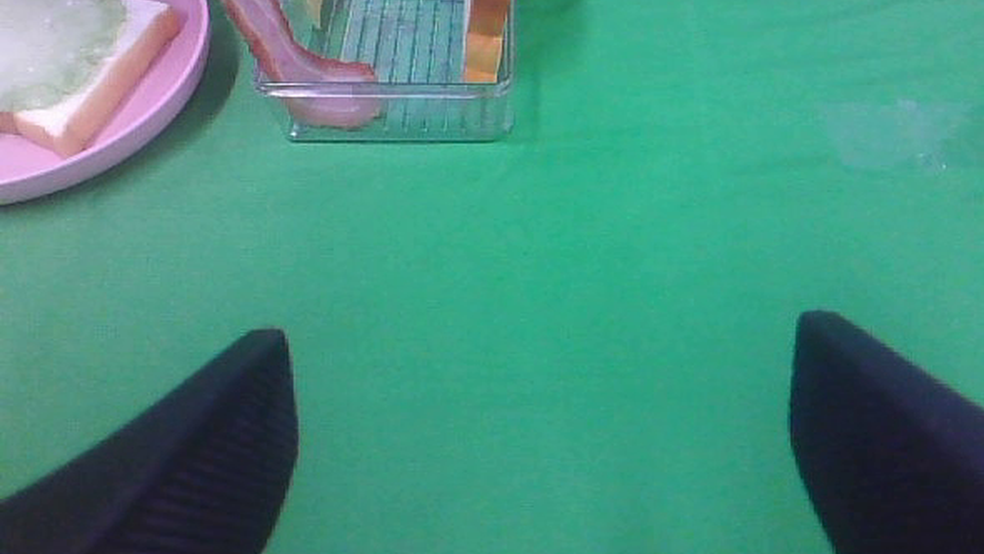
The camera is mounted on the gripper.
The straight-line distance between the gripper tips and the bread slice at <64, 125> is 401 millimeters.
